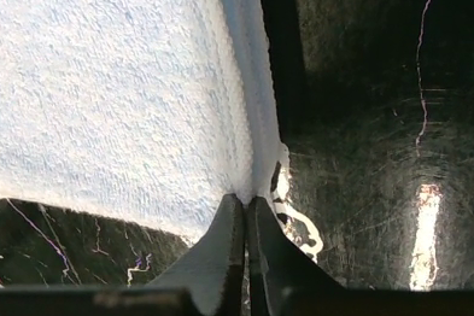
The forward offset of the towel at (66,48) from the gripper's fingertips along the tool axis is 3 cm.
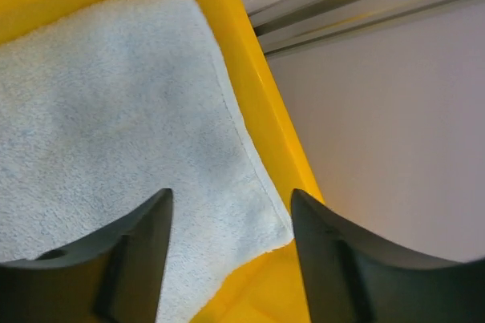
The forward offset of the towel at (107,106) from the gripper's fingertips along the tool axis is 3 cm.
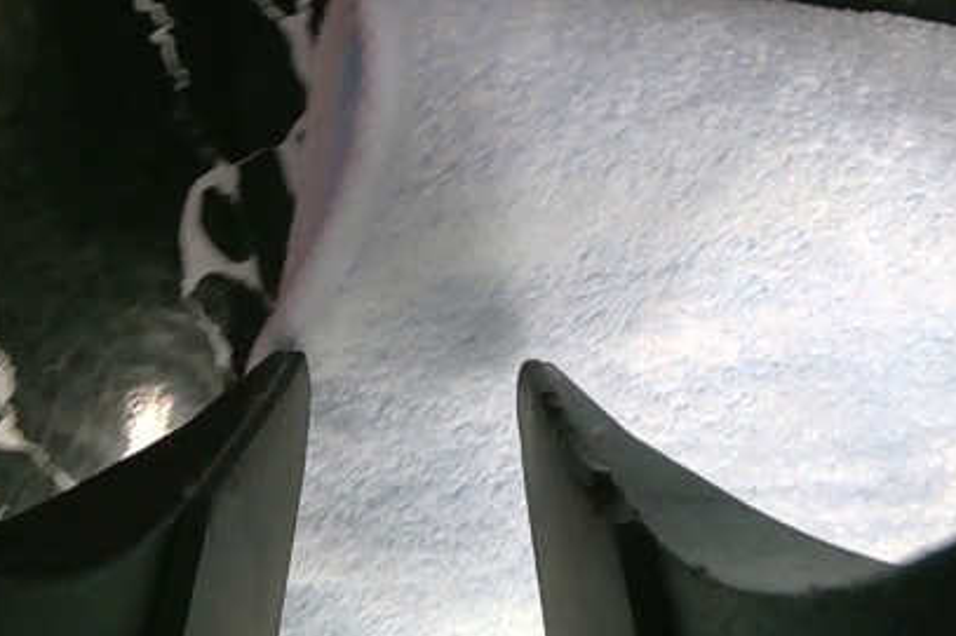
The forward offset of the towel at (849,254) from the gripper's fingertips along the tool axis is 3 cm.
